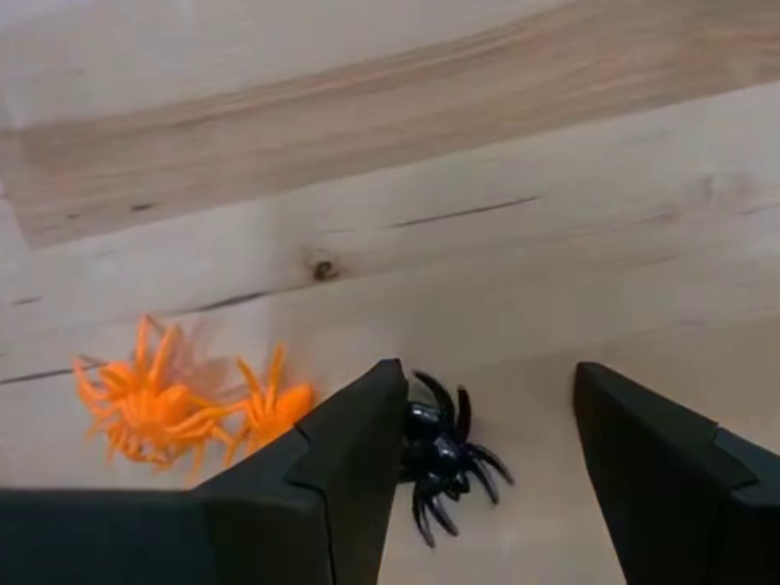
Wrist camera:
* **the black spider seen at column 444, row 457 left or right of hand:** Left
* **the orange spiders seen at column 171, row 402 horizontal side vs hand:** Left
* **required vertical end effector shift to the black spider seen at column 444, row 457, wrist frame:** Down: 1.3cm
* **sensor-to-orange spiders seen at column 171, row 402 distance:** 10.6cm
